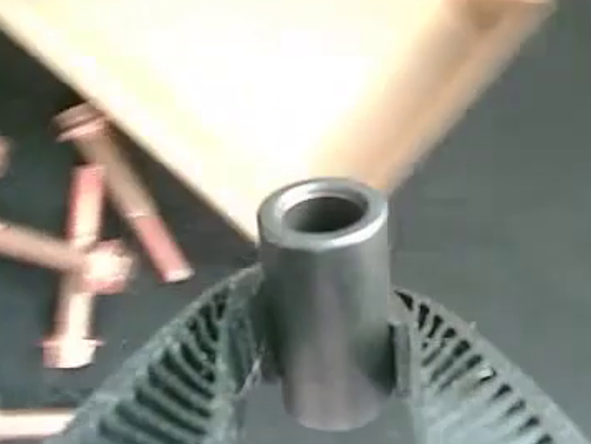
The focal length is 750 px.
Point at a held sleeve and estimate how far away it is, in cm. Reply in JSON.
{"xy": [323, 247], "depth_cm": 10.8}
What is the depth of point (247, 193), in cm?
30.6
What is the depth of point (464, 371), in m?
0.106
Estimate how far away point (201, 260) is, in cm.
30.3
